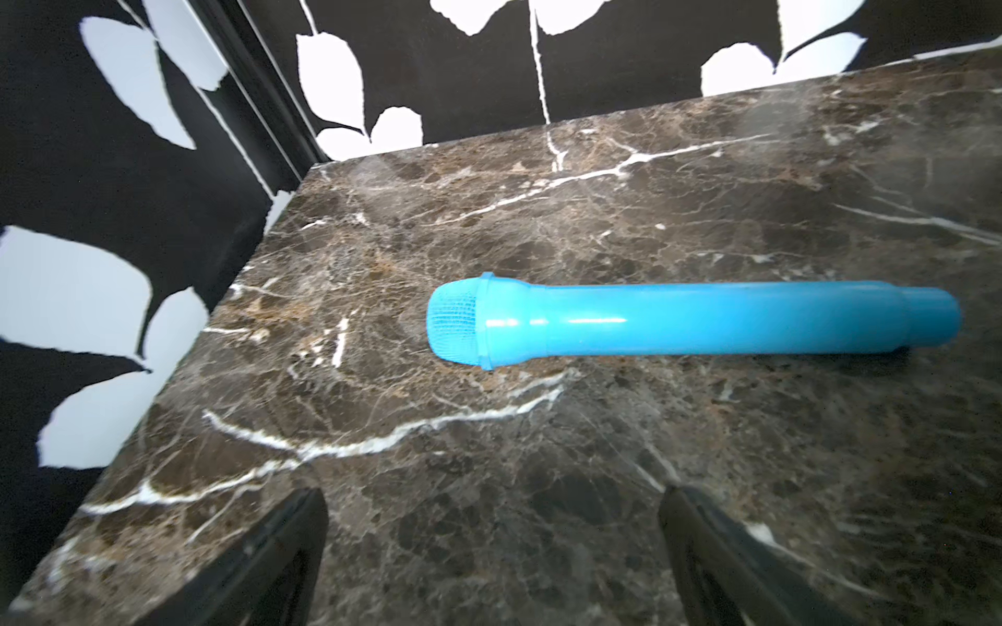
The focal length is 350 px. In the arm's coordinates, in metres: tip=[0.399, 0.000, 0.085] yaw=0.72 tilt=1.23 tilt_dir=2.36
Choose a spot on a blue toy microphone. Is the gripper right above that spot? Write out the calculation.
Blue toy microphone: at (689, 322)
Going straight down, the gripper lands at: (524, 553)
Offset right in the image ≈ 0.086 m
Offset up in the image ≈ 0.079 m
Image right, in the arm's axes = (cos(yaw), sin(yaw)) = (cos(0.72), sin(0.72)) = (0.752, 0.659)
Image up, in the arm's axes = (-sin(yaw), cos(yaw)) = (-0.659, 0.752)
Move = offset right × image right + offset up × image up = 0.086 × (0.752, 0.659) + 0.079 × (-0.659, 0.752) = (0.013, 0.116) m
Target = tip + move = (0.399, 0.000) + (0.013, 0.116) = (0.412, 0.116) m
Length of the move = √(0.013² + 0.116²) = 0.117 m
Lined up (within 0.02 m)? 0.117 ≥ 0.02, so no
